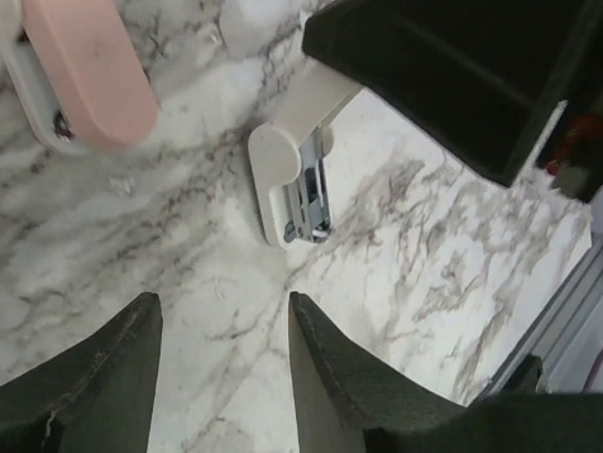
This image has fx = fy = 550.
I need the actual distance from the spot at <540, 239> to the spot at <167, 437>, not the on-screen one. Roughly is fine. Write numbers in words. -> forty centimetres
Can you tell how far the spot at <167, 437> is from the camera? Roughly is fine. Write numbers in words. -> twenty-two centimetres
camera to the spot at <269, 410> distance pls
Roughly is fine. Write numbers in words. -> twenty-seven centimetres
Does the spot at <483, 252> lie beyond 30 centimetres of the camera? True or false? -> true
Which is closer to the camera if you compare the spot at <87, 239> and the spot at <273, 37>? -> the spot at <87, 239>
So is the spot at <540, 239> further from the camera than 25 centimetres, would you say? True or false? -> true
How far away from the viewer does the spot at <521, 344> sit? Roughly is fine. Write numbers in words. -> fifty centimetres
